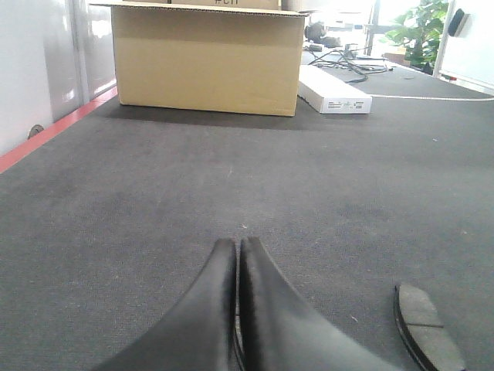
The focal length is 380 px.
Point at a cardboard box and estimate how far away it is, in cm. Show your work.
Pixel: (191, 57)
Endpoints: (114, 52), (299, 64)
Apparent size = √((299 − 114)² + (64 − 52)²) = 185 px
Actual size ≈ 44.7 cm
Distance = focal length × actual size / apparent size = 380 × 44.7 / 185 = 91.8 cm
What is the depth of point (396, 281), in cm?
39.0
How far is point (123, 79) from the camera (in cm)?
95.7
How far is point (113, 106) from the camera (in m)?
0.990
